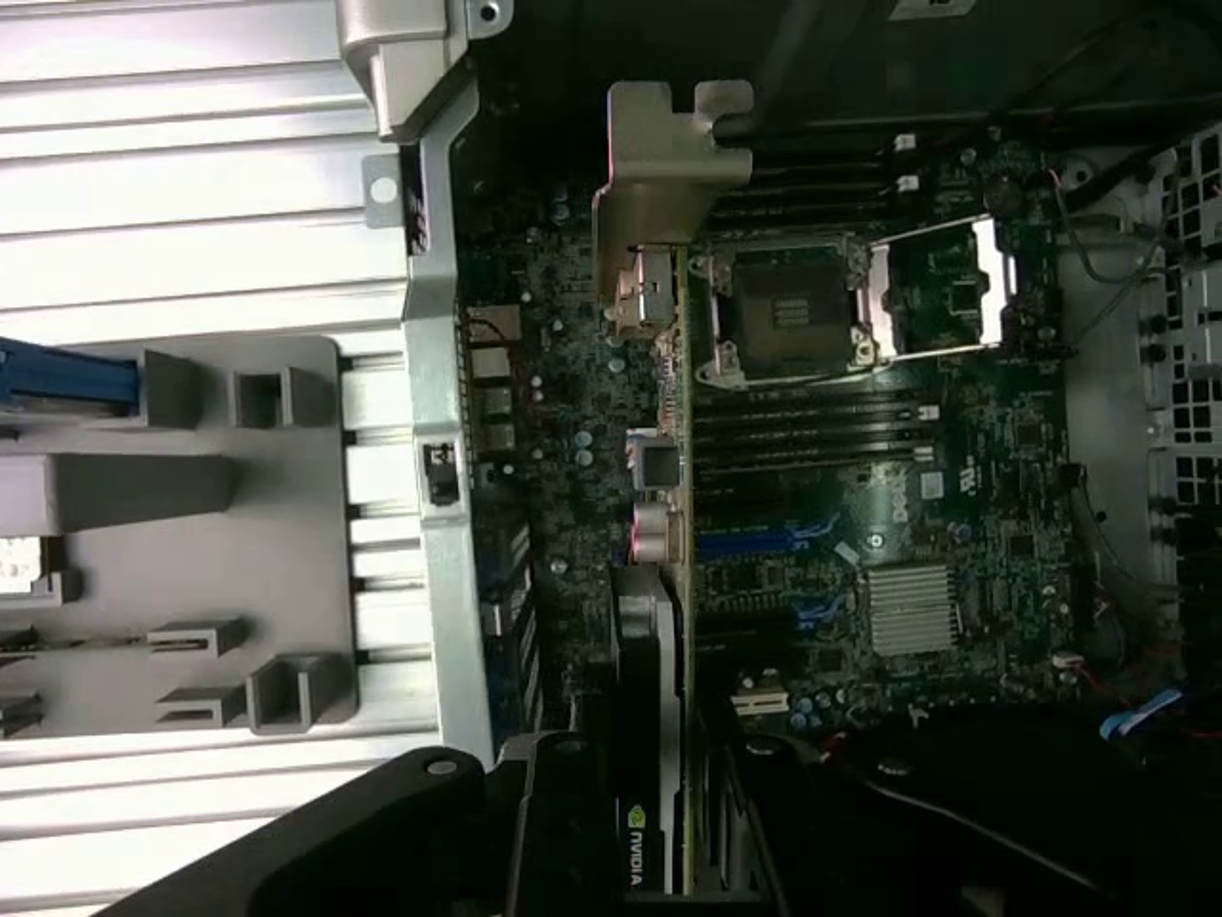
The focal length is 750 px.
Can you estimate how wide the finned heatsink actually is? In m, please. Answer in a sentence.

Edge to edge, the finned heatsink spans 0.043m.

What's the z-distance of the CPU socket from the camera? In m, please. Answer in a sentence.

Seen from the camera, the CPU socket lies at a depth of 0.385m.

